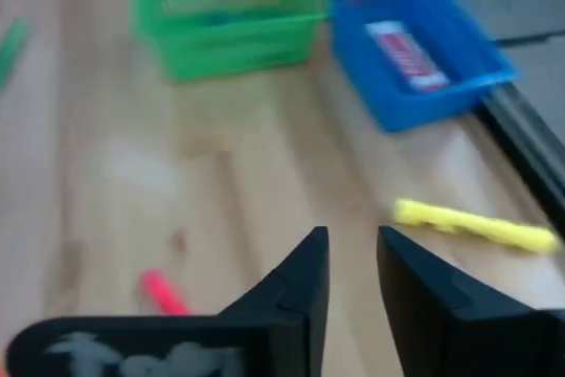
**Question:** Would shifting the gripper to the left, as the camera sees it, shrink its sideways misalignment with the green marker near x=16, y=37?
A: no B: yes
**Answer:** B: yes

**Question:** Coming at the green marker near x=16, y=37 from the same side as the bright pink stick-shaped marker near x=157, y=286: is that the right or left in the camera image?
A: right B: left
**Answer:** A: right

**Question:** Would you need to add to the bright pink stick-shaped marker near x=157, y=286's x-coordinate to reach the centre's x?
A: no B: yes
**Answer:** B: yes

